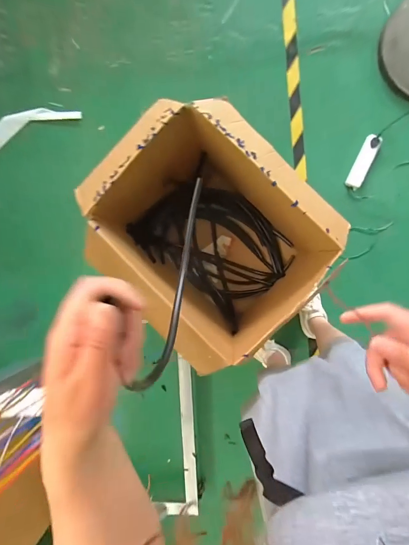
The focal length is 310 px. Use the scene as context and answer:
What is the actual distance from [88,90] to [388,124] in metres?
1.104

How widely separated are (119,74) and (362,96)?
2.980 ft

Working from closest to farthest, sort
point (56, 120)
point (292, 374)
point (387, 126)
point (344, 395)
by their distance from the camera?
point (344, 395)
point (292, 374)
point (387, 126)
point (56, 120)

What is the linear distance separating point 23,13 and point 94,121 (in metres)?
0.466

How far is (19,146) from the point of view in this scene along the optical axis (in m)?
1.265

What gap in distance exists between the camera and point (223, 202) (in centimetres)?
115.4

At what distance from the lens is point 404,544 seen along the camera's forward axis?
0.180 metres

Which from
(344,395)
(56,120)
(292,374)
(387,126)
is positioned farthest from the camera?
(56,120)

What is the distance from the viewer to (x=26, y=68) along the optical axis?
3.975 ft

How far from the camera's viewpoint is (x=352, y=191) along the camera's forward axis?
3.757ft

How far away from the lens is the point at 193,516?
3.782ft

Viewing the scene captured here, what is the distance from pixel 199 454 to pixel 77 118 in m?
1.396

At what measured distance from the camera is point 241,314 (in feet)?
3.687

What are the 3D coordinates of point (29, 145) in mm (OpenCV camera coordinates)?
(-709, -518, 1266)

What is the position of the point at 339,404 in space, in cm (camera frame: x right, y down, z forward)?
(21.9, 21.5, 50.7)

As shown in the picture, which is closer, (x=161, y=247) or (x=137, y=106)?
(x=161, y=247)

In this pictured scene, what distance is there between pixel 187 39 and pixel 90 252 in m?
0.956

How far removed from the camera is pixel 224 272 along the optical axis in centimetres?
119.7

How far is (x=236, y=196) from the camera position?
1.138 metres

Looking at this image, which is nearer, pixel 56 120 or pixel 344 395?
pixel 344 395

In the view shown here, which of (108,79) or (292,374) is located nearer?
(292,374)

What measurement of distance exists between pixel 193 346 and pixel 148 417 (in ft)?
2.123

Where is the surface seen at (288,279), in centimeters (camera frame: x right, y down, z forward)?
(29.7, 2.6, 110.6)
